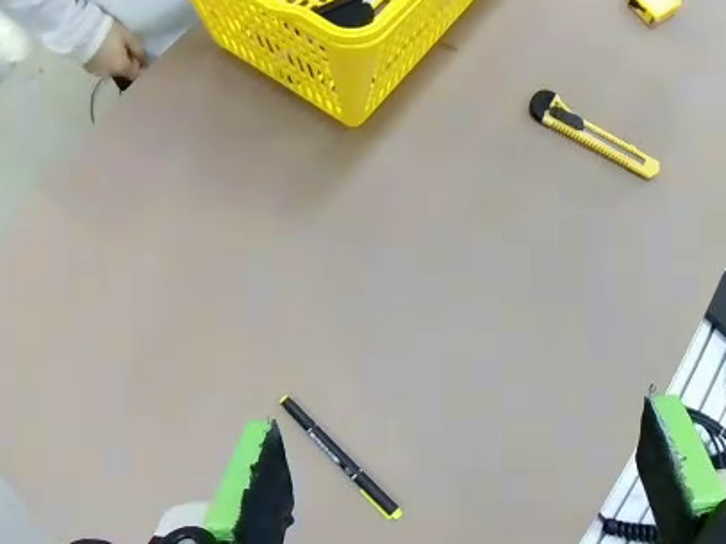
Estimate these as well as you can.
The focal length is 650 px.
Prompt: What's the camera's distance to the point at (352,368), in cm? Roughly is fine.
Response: 54

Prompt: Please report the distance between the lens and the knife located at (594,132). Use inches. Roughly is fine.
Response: 24

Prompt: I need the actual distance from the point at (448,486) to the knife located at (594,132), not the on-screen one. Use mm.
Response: 363

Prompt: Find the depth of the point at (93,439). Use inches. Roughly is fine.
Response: 20

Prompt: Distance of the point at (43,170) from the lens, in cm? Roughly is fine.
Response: 158

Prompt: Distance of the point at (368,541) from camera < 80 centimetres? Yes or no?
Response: yes

